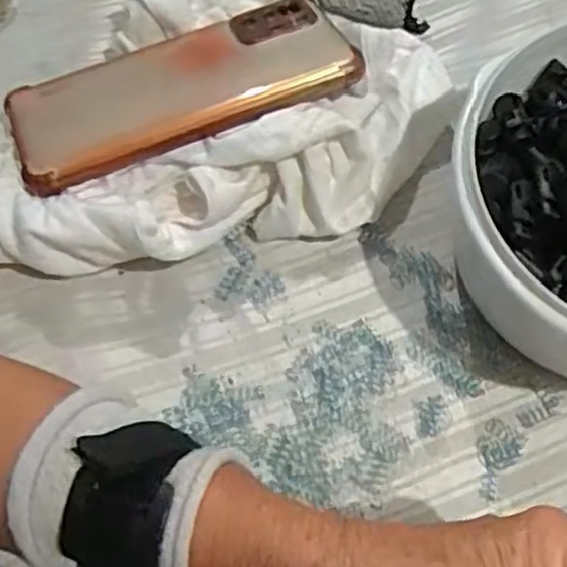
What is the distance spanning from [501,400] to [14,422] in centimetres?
20.2

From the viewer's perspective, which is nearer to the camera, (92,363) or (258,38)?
(92,363)

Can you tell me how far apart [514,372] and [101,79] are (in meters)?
0.247

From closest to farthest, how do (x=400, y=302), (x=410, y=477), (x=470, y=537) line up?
(x=470, y=537) < (x=410, y=477) < (x=400, y=302)

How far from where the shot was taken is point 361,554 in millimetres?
221

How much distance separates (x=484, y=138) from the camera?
1.023 feet

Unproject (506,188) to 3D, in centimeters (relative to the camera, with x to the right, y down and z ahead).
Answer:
(8.8, -3.7, 28.5)

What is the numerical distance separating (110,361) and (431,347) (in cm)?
14.5

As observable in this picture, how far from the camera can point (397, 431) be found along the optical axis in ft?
1.049

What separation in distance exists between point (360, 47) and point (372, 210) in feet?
0.261

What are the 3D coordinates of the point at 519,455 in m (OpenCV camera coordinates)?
(0.103, 0.075, 0.313)

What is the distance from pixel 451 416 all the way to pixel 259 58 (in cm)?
19.2

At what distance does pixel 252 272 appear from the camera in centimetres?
35.2

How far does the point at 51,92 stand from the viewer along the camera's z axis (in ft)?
1.226

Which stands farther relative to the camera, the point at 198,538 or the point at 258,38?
the point at 258,38

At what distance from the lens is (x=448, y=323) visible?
33.4 centimetres

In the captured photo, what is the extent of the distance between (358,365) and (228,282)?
73 mm

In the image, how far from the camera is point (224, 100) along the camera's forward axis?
13.56 inches

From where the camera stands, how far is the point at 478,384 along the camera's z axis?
0.326m

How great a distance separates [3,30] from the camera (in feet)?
1.390

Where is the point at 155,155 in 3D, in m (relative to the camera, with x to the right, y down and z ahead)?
(-0.058, -0.058, 0.337)

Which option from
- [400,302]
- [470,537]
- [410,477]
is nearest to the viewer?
[470,537]

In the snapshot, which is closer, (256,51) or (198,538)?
(198,538)
